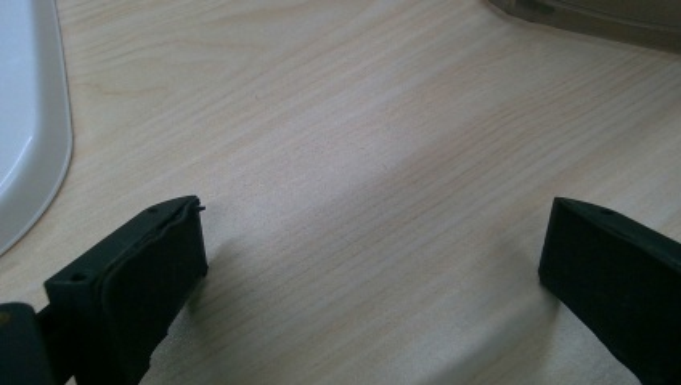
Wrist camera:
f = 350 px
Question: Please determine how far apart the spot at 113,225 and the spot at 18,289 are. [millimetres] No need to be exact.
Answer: approximately 29 mm

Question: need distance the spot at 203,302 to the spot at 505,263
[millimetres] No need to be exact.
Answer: approximately 86 mm

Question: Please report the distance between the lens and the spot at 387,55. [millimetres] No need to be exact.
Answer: approximately 135 mm

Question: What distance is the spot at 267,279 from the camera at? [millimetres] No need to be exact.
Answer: approximately 99 mm

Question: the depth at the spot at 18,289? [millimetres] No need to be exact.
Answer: approximately 97 mm

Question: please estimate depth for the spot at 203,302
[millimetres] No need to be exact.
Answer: approximately 96 mm

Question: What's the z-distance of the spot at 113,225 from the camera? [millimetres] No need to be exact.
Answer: approximately 105 mm

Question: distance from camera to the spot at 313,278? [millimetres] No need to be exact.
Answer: approximately 99 mm

